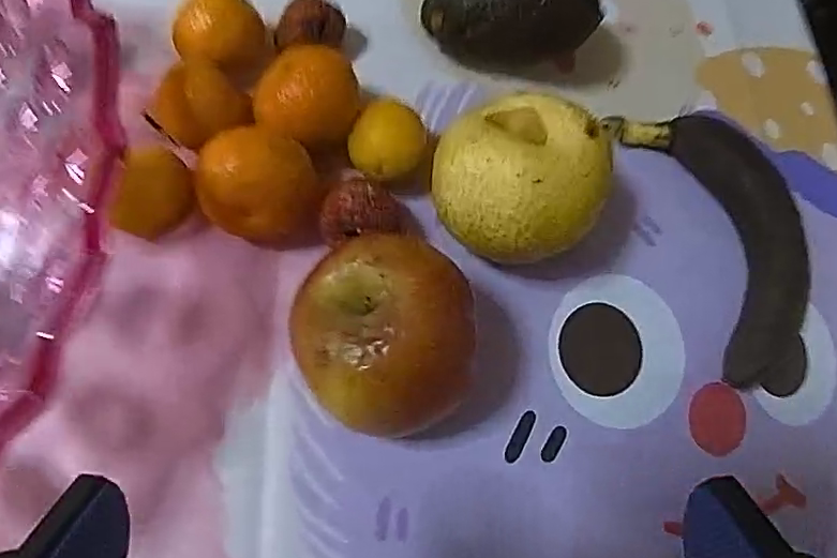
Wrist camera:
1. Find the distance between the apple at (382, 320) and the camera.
I'd estimate 20.8 centimeters.
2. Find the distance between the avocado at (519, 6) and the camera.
I'd estimate 26.8 centimeters.
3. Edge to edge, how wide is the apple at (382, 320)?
Maybe 6.2 centimeters.
